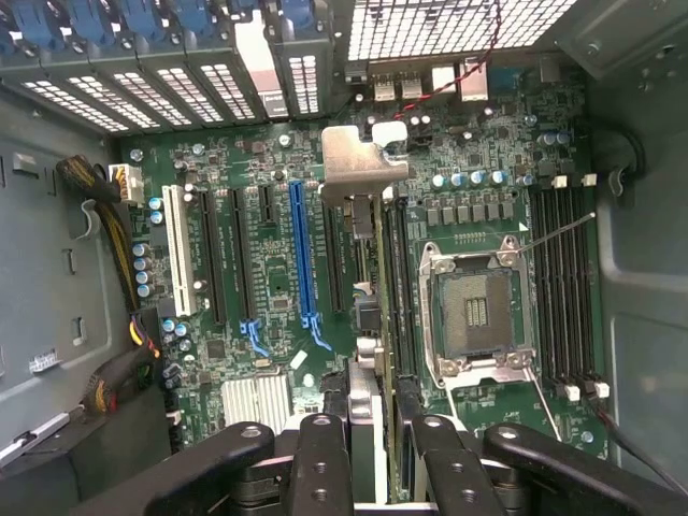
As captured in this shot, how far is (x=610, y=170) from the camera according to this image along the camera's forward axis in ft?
0.921

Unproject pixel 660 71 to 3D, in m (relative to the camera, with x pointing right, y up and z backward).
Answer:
(0.172, 0.104, -0.227)

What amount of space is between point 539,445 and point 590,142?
0.267 meters

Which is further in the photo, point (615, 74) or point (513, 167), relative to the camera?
point (513, 167)

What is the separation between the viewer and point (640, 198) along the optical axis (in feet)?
0.852

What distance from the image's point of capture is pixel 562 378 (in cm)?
29.3

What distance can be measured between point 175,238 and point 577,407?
303 millimetres

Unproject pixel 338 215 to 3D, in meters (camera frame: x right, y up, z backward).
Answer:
(-0.003, 0.032, -0.288)

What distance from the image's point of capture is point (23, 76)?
182 mm

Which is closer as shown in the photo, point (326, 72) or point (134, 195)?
point (326, 72)

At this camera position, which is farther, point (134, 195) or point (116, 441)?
point (134, 195)

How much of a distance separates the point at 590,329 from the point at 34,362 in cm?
33.4

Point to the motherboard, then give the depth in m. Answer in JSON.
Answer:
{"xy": [270, 356], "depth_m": 0.291}

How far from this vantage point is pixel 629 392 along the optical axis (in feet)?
0.923

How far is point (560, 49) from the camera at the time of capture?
0.846ft

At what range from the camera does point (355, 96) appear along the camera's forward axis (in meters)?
0.282

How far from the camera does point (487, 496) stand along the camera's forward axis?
74mm

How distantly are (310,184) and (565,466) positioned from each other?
233 mm
